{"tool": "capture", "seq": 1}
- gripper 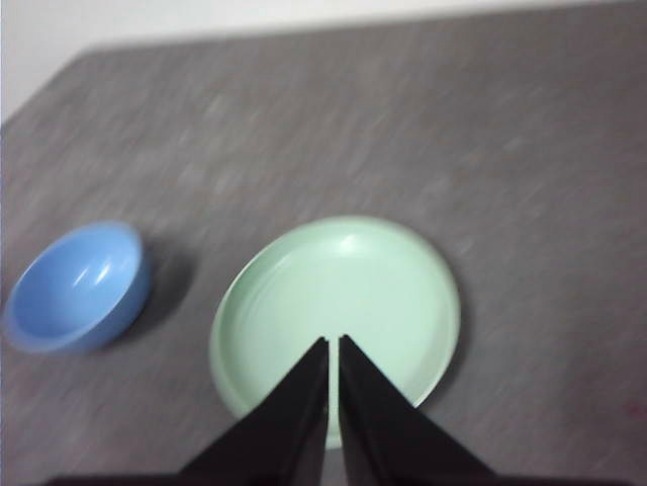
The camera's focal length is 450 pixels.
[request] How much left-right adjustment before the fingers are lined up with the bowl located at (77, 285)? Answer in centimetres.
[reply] left 26.3 centimetres
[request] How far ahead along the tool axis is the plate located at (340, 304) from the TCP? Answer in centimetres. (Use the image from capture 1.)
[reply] about 24.7 centimetres
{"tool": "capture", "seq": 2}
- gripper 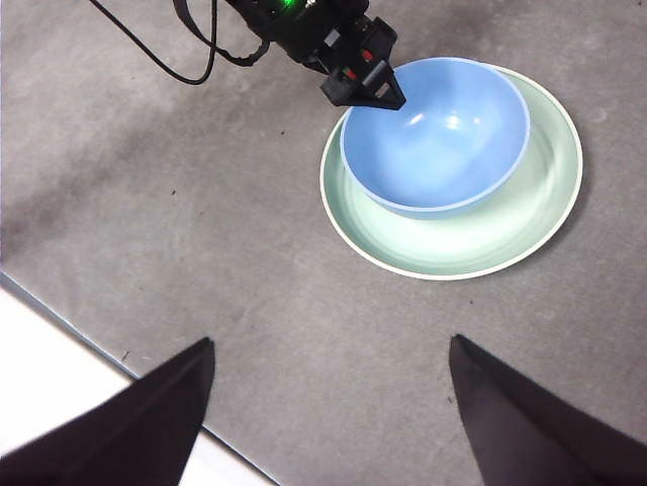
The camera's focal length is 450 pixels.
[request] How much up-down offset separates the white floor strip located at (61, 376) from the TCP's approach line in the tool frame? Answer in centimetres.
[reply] down 17.9 centimetres
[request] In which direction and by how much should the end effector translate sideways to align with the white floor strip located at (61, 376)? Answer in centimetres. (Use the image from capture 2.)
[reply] left 23.4 centimetres
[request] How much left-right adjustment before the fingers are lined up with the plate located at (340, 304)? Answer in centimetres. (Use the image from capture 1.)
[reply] right 0.7 centimetres
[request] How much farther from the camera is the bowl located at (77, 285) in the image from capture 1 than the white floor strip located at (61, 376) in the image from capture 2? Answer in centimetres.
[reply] 7.9 centimetres
